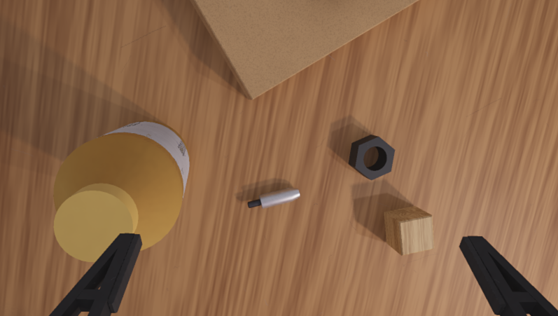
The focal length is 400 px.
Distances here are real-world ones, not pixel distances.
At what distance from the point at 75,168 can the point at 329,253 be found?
0.233m

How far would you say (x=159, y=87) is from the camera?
30.8 centimetres

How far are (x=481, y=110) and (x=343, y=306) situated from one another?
0.217m

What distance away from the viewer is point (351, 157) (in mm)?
341

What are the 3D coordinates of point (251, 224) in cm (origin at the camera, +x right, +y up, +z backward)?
(-2.3, -5.6, -33.9)

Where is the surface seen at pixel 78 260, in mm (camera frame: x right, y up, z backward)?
(-161, -82, -318)

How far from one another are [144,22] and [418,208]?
10.75 inches

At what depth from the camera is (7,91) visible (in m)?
0.290

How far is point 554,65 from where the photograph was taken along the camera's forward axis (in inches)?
14.42

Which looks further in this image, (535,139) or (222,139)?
(535,139)

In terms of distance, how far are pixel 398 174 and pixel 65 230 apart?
0.276 m

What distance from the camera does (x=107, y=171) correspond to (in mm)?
181

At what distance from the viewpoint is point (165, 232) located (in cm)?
21.1

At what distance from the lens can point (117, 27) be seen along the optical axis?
296 mm

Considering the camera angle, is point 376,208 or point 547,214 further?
point 547,214

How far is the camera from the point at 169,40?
0.304 meters
